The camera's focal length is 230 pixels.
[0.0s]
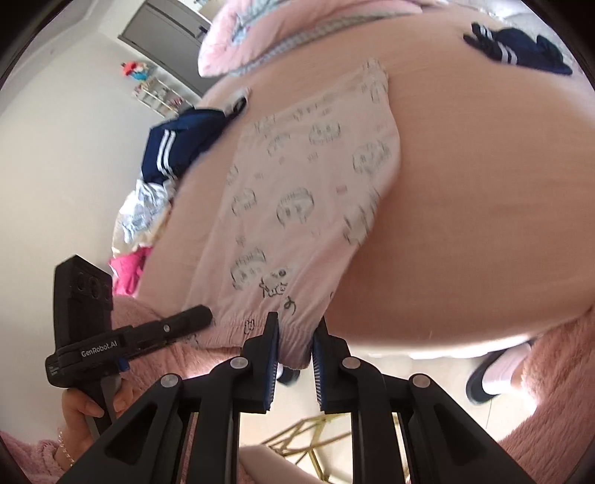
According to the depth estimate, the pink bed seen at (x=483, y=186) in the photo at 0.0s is 4.2 inches from the camera.
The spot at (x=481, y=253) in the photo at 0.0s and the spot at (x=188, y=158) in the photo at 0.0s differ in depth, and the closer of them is the spot at (x=481, y=253) in the photo at 0.0s.
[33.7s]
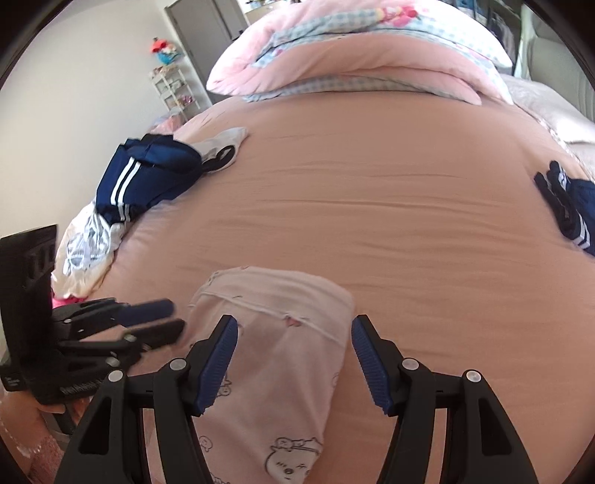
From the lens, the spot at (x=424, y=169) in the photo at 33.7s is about 8.9 inches away.
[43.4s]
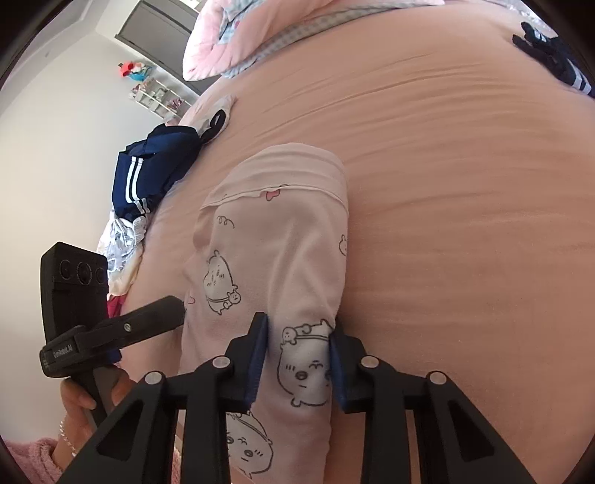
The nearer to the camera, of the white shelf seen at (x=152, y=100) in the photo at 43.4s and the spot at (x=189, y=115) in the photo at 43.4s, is the spot at (x=189, y=115) in the photo at 43.4s.
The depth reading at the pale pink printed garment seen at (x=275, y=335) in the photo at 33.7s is 5.0 inches.
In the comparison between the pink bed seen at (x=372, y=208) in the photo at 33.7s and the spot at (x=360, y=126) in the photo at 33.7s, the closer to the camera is the pink bed seen at (x=372, y=208) in the photo at 33.7s.
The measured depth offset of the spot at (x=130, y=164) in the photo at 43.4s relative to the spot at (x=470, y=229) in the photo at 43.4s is 9.7 inches.
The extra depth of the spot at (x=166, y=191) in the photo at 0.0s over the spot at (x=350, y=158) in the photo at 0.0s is 11.2 inches.
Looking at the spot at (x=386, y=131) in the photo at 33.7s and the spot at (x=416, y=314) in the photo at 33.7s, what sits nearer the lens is the spot at (x=416, y=314) in the photo at 33.7s.
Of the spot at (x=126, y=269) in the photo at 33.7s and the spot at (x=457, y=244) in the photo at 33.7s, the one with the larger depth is the spot at (x=126, y=269) in the photo at 33.7s.
